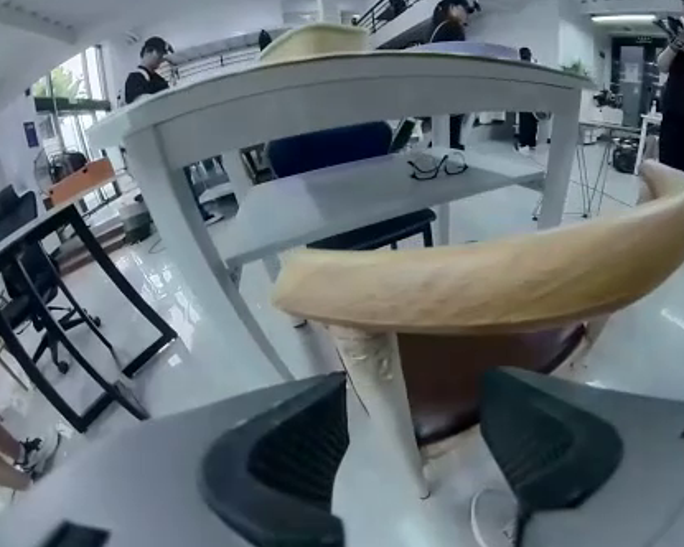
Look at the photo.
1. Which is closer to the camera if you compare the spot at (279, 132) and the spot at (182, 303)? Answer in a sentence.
The spot at (279, 132) is the nearer one.
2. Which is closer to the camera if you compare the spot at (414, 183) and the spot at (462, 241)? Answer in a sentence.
The spot at (414, 183) is the nearer one.
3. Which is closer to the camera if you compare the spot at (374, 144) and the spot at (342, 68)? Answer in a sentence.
The spot at (342, 68) is the nearer one.
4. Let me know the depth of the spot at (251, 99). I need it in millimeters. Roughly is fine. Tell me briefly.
About 207 mm from the camera.
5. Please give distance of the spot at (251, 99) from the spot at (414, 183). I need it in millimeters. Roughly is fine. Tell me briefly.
Around 348 mm.
